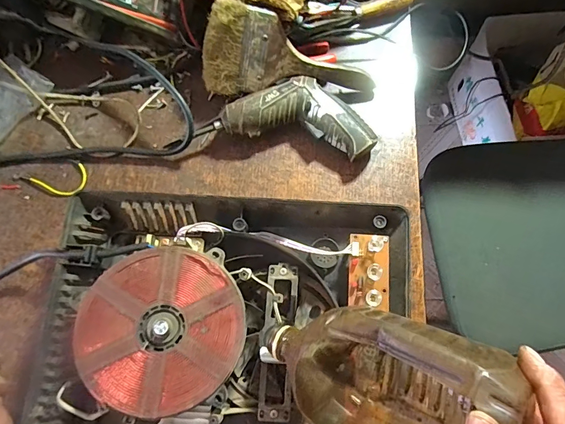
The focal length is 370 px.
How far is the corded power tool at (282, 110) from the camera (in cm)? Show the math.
Edge pixels: (216, 117), (377, 141)
Physical size parallel to the image plane ≈ 19.0 cm
Size in pixels = √((377 − 216)² + (141 − 117)²) = 163 px
Distance from the camera = focal length × physical size ÷ size in pixels = 370 × 19.0 ÷ 163 = 43.1 cm
